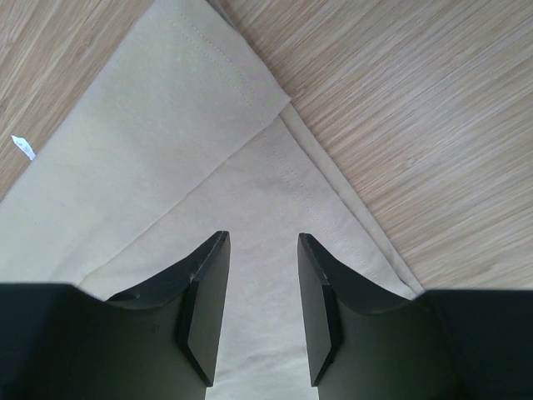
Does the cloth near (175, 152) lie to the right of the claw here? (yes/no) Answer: no
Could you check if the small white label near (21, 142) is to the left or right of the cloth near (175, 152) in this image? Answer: left
